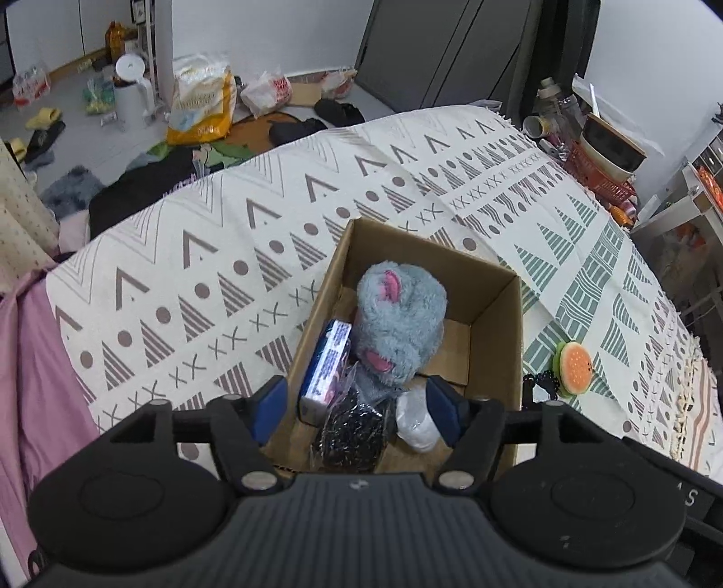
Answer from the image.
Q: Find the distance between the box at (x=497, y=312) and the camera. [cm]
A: about 28.5 cm
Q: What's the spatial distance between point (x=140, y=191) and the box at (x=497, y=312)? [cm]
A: about 87.9 cm
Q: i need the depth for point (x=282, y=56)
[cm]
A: about 108.7 cm
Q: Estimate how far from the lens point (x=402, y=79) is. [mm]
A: about 1267 mm
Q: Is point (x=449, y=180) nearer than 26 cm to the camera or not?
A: no
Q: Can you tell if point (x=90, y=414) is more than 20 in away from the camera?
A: no
